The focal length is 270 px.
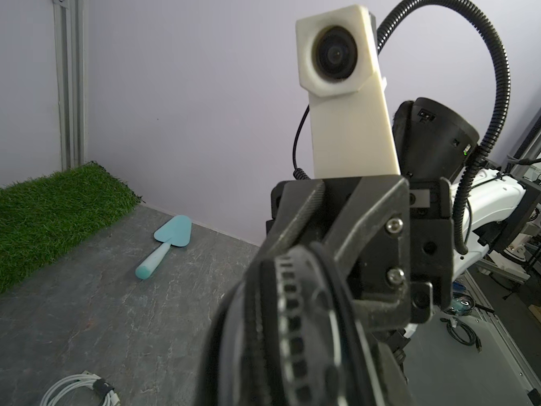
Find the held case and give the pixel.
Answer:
(304, 347)

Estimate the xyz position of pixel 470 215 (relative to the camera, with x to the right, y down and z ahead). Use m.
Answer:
(0.208, 0.012, 0.248)

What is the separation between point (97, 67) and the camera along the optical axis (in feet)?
2.286

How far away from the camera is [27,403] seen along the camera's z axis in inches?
14.77

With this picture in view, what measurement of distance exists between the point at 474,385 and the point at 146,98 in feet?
3.201

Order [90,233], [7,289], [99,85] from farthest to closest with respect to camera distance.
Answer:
1. [99,85]
2. [90,233]
3. [7,289]

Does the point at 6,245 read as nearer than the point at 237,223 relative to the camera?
Yes

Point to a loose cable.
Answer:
(75,405)

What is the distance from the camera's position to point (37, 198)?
60.5 centimetres

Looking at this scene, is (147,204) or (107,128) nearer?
(107,128)

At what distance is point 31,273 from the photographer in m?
0.510

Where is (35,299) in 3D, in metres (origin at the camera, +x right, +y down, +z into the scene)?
(-0.352, 0.141, 0.484)

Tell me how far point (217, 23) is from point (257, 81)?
0.129 meters

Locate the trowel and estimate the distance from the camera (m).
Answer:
(165, 244), 0.633 m

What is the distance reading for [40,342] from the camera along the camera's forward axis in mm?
435

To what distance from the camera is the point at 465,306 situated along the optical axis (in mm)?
701

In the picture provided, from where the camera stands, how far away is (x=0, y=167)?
64.4cm

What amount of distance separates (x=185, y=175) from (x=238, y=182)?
0.454 ft

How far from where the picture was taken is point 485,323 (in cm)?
71.9

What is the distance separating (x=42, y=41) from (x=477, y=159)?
2.614 ft
